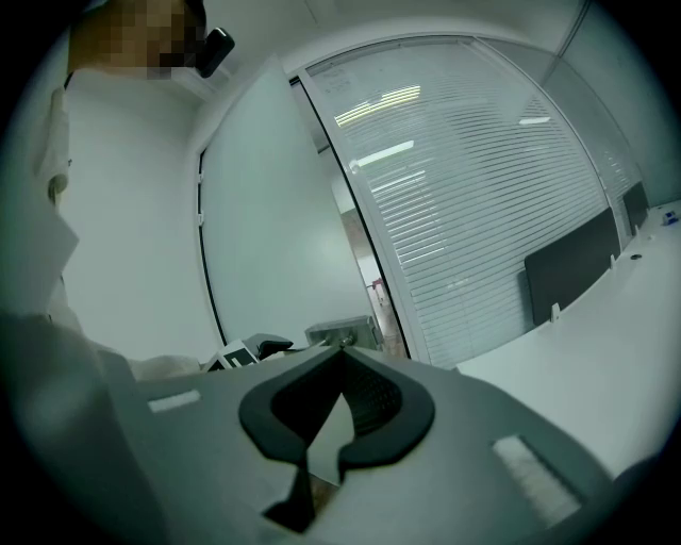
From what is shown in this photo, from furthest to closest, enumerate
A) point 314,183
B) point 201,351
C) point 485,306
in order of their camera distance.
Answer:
point 201,351 → point 314,183 → point 485,306

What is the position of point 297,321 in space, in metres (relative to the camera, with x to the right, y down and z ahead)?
(-0.167, 0.197, 0.571)

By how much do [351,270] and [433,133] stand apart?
21.86 inches

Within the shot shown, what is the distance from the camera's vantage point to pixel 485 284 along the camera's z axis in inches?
15.20

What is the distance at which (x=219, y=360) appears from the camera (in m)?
0.154

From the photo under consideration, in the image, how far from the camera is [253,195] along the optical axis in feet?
2.047

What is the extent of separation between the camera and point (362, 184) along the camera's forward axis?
47.9 cm

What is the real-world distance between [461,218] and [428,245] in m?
0.134

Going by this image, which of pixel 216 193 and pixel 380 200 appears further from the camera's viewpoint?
pixel 216 193

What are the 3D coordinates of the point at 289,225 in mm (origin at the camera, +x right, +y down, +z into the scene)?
(-194, -164, 571)

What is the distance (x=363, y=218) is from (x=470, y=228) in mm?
330

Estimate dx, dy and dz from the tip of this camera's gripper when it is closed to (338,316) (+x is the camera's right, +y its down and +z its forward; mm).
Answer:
(-4, 106, 419)

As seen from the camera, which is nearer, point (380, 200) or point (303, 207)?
point (380, 200)

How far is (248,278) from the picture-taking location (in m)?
0.637

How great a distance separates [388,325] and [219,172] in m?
1.152

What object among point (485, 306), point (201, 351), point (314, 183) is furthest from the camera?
point (201, 351)

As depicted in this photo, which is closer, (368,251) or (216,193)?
(368,251)

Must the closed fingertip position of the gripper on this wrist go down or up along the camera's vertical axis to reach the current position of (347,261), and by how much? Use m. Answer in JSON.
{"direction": "up", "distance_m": 0.078}

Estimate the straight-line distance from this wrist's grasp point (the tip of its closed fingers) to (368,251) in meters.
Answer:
0.412

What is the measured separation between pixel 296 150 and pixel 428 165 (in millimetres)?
507

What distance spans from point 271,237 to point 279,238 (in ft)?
0.124

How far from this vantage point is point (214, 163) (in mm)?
739

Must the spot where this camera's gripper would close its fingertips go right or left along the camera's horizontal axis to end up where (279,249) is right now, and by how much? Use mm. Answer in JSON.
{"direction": "left", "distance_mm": 233}

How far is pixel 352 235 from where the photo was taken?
0.506m

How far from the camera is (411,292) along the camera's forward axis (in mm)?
449

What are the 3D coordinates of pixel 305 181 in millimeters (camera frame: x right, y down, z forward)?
(-135, -327, 548)

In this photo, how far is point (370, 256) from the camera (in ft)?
1.617
